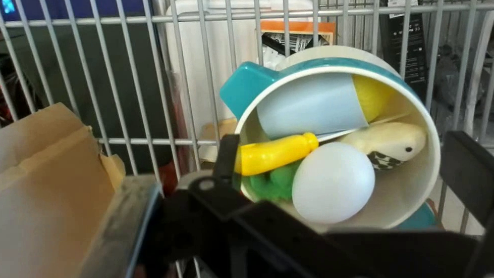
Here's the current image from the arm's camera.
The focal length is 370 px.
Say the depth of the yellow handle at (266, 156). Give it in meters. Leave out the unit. 0.217
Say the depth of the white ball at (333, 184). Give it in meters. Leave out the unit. 0.208
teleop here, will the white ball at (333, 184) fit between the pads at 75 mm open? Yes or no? yes
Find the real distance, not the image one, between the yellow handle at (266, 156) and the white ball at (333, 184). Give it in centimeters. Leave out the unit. 4.2
